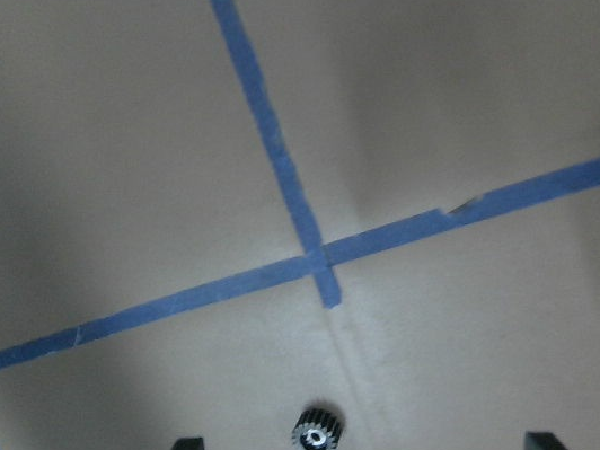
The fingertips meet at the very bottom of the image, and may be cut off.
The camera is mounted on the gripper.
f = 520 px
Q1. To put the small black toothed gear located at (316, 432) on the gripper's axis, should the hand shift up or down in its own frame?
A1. down

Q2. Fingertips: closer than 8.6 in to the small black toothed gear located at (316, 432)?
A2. yes

